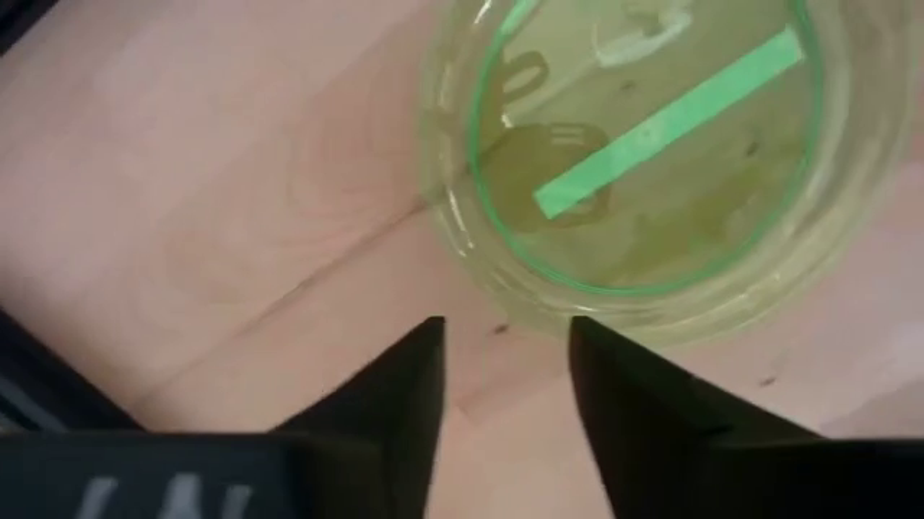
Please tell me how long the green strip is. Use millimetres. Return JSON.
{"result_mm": 96}

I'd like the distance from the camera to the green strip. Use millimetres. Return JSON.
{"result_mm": 154}

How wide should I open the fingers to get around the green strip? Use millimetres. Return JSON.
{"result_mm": 12}

